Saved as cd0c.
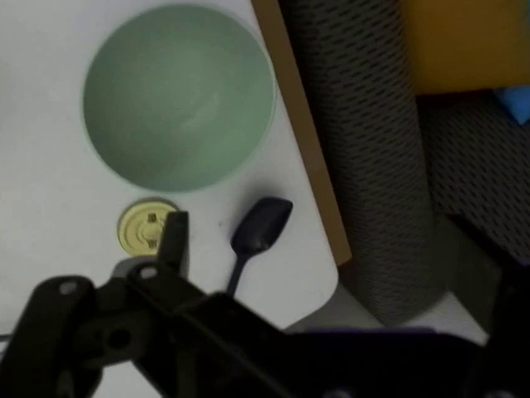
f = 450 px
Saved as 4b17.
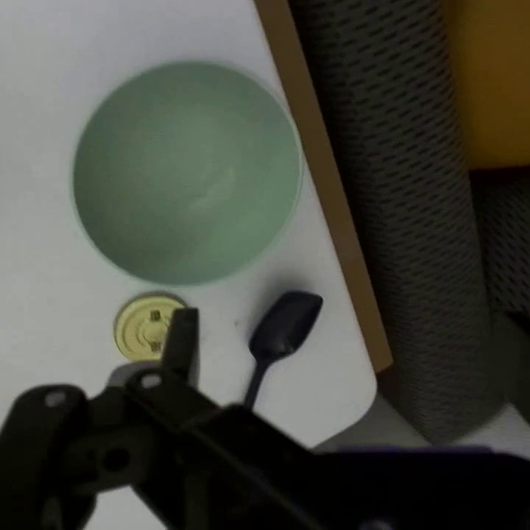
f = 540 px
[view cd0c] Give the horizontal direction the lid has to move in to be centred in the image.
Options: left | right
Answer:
right
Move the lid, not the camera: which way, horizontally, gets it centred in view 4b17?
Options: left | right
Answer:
right
